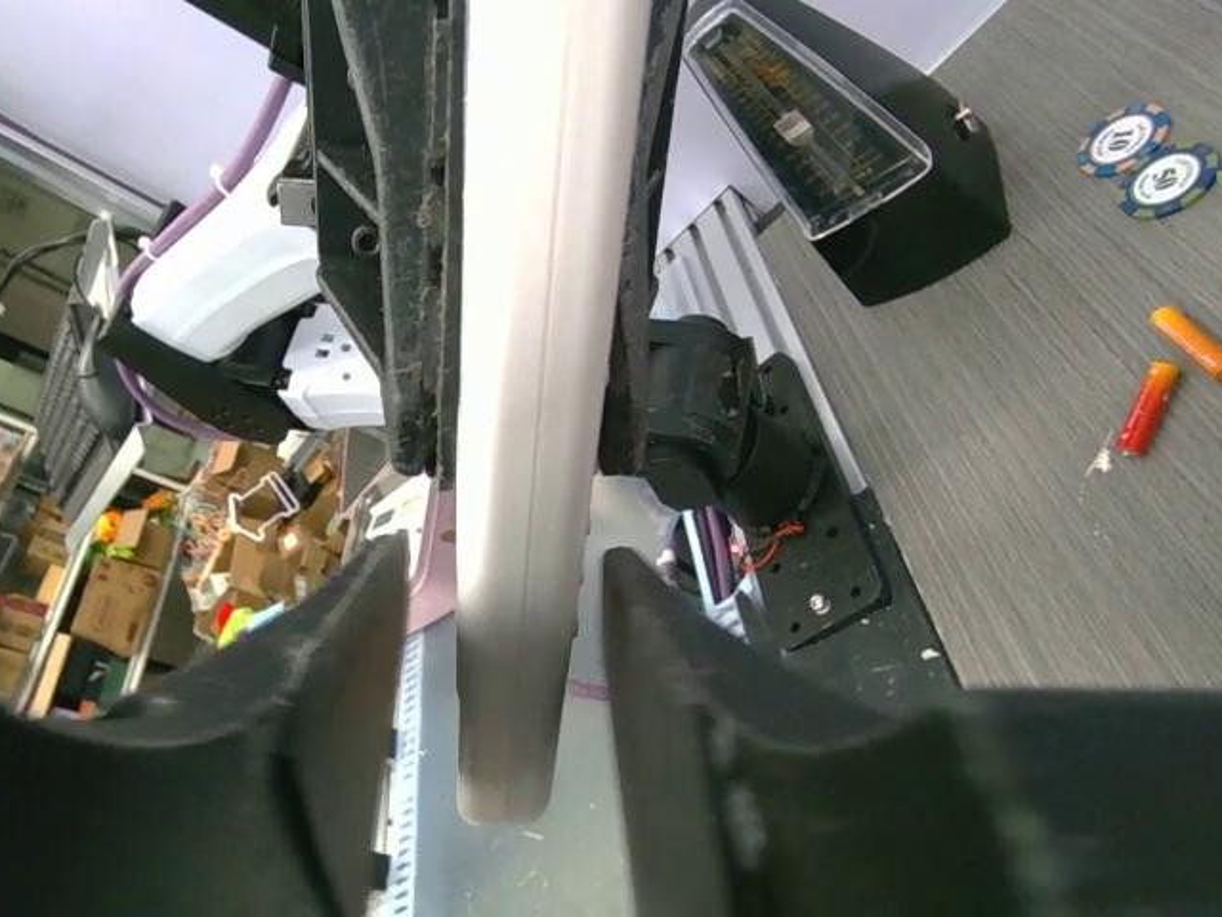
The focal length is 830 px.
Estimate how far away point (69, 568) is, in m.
3.539
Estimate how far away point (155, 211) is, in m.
0.678
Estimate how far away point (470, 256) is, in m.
0.089
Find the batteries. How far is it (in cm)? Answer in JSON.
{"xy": [1146, 409], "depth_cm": 35.0}
